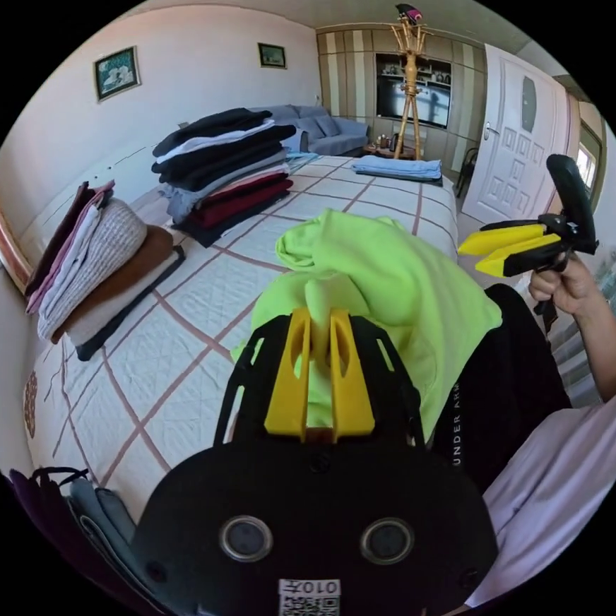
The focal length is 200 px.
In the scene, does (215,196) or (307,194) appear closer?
(215,196)

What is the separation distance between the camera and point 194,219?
547mm

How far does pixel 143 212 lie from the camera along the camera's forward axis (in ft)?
3.436

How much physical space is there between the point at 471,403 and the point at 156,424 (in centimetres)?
59.7

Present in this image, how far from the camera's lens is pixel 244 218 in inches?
24.29

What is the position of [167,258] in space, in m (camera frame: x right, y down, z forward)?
(-0.392, -0.138, 0.460)

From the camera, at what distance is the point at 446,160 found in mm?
2841

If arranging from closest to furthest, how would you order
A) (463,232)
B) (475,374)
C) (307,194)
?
(475,374), (307,194), (463,232)

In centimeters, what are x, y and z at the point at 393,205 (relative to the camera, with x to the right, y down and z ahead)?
(31.2, -37.9, 63.4)

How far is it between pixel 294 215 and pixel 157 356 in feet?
1.838

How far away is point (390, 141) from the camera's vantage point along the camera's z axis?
228.4cm

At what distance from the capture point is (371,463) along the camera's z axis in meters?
0.045

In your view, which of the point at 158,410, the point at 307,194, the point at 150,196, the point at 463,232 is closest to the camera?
the point at 158,410

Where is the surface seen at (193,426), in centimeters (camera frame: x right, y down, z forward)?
(-18.1, 18.4, 24.6)

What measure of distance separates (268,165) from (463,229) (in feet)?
7.948

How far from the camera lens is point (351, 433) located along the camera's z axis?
0.059m

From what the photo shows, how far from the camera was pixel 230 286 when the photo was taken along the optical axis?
1.405 feet

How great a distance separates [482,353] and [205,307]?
0.619 m

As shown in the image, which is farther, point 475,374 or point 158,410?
point 475,374

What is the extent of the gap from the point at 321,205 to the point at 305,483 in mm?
727

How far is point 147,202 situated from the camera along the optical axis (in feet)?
4.010

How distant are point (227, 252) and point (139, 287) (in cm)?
26.2

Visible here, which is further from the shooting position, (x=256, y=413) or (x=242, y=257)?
(x=242, y=257)
